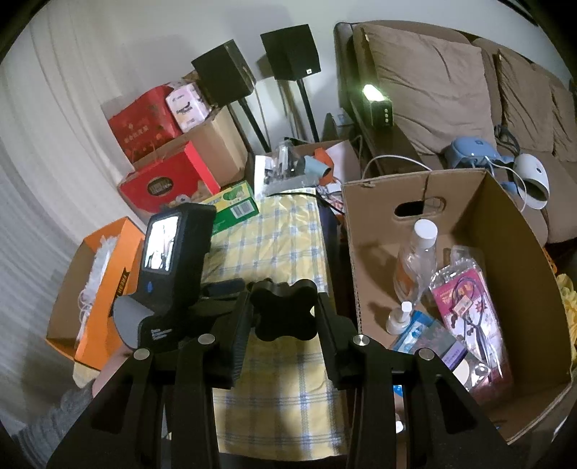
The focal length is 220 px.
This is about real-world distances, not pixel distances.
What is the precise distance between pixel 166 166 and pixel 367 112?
63.3cm

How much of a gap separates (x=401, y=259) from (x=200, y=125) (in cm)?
71.3

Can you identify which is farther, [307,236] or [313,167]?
[313,167]

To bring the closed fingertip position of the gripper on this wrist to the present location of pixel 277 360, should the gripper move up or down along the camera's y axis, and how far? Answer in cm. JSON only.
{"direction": "down", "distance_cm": 9.7}

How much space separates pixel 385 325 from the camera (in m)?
0.274

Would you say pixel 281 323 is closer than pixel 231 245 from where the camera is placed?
Yes

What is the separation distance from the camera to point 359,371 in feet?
0.212

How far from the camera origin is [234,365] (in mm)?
69

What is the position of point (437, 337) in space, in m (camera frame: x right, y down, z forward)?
(0.205, 0.130, 0.219)

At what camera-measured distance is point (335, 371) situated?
0.220 ft

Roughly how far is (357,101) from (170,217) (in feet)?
2.622

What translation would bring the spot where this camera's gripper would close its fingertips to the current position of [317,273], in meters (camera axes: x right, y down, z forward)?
(0.043, 0.007, 0.146)

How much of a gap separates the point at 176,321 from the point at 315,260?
0.197 meters

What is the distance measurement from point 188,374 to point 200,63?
31.91 inches

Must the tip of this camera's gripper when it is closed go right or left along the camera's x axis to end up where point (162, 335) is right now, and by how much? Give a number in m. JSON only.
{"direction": "left", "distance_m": 0.079}

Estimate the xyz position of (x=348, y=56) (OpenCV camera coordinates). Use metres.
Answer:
(0.275, -0.766, 0.661)

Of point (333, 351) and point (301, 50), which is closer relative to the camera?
point (333, 351)

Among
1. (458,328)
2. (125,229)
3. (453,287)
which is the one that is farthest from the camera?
(125,229)

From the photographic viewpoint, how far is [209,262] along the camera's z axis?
345mm

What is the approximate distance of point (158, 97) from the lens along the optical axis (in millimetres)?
535

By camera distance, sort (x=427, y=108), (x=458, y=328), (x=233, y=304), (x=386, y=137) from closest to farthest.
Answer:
(x=233, y=304), (x=458, y=328), (x=386, y=137), (x=427, y=108)

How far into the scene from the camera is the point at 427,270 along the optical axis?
0.214m

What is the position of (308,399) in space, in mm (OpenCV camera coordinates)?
(26, 163, 181)

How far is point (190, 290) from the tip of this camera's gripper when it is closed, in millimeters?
69

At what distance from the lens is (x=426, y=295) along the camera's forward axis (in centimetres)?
26.3

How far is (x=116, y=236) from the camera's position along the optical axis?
0.392 meters

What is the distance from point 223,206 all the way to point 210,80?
0.551m
